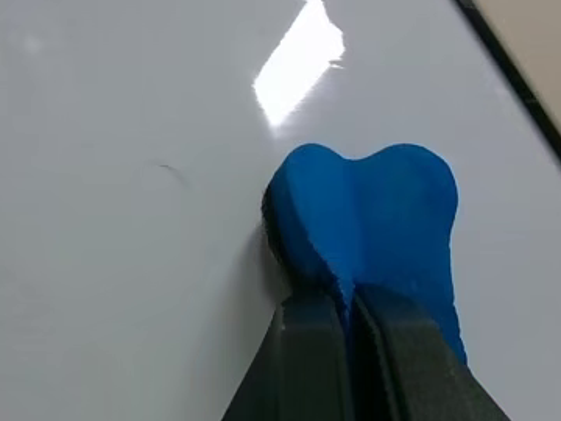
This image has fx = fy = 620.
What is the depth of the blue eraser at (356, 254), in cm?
11.1
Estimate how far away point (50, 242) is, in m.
0.119
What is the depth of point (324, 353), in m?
0.072
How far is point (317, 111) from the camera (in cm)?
13.7
